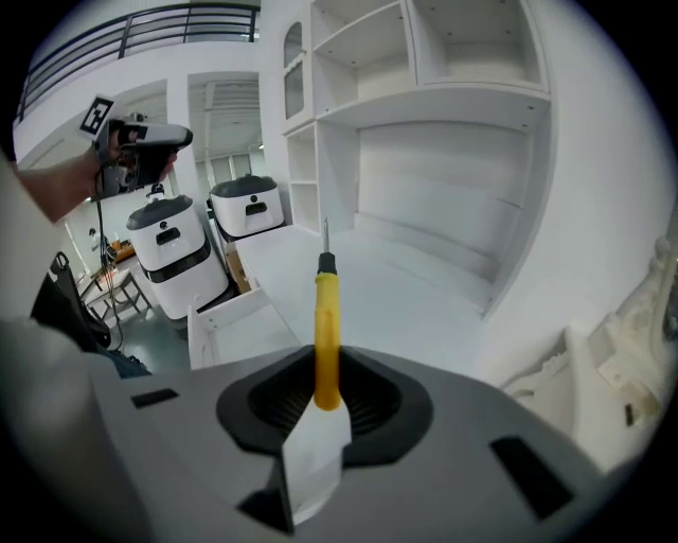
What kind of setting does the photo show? An indoor room with white furniture
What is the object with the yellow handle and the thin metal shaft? The object is a screwdriver.
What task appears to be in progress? Handling a tool with a gripper
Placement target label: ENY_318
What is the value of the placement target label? The placement target label is ENY_318.
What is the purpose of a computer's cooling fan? A cooling fan moves air through the computer to keep its components from overheating.
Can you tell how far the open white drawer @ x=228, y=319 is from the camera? Approx. 47.5cm.
